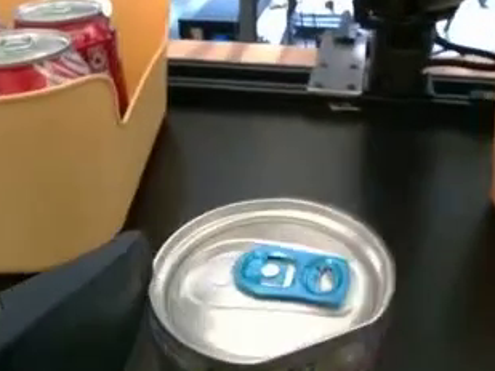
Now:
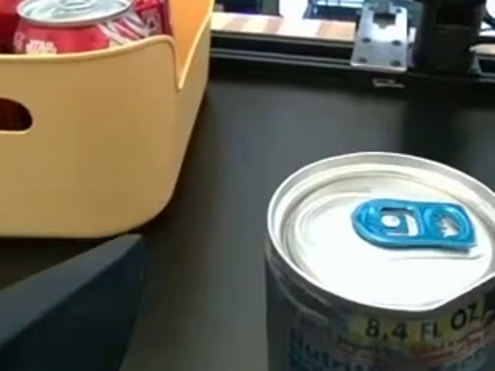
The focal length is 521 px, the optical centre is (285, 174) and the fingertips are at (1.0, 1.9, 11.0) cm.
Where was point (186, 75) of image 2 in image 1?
[133, 109]
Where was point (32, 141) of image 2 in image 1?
out of view
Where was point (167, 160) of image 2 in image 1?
[115, 192]
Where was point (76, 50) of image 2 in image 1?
[11, 91]
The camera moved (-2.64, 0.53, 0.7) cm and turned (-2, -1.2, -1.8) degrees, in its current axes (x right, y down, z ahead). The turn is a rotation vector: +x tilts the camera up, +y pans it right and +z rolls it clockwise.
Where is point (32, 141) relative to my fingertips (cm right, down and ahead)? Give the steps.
In image 1: out of view, so can't triangulate
Estimated depth: about 24.6 cm
Right of the camera = (x - centre x) * depth / focal length = (32 - 285) * 24.6 / 521 = -11.9 cm
Down from the camera = (y - centre y) * depth / focal length = (141 - 174) * 24.6 / 521 = -1.6 cm
From the fingertips = (right, down, depth) - fingertips = (-11.9, -1.6, 24.6) - (1.0, 1.9, 11.0) = (-12.9, -3.5, 13.6) cm
Between the fingers? no
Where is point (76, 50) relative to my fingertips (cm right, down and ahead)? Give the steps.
In image 1: (11, 91)
Lens distortion: small
Corrected for the turn = (11, 91) rotated by (2, 1.2, 1.8) degrees = (26, 65)
Shift in x = 26 - 76 = -50 px
Pixels from centre = 26 - 285 = -259 px
Depth = (focal length * move right - pixels from centre * move ahead) / shift = (521 * (-2.64) - (-259) * 0.7) / (-50) = (-1375.44 - (-181.3)) / (-50) = -1194.14 / (-50) = 23.9 cm
Right of the camera = (x - centre x) * depth / focal length = (76 - 285) * 23.9 / 521 = -9.6 cm
Down from the camera = (y - centre y) * depth / focal length = (50 - 174) * 23.9 / 521 = -5.7 cm
From the fingertips = (right, down, depth) - fingertips = (-9.6, -5.7, 23.9) - (1.0, 1.9, 11.0) = (-10.6, -7.6, 12.9) cm
Between the fingers? no
